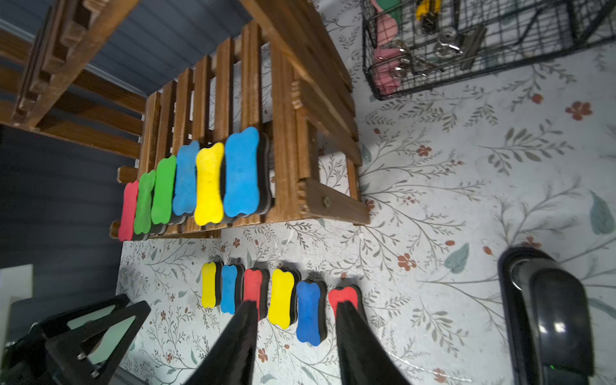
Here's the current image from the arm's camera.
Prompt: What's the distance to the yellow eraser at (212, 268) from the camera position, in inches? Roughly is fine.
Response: 16

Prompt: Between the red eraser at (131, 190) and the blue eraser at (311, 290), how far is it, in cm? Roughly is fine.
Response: 27

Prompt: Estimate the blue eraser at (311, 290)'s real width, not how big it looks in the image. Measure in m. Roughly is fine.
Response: 0.04

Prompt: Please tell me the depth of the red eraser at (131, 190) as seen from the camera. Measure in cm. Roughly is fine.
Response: 28

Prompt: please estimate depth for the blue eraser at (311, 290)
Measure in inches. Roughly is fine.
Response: 11

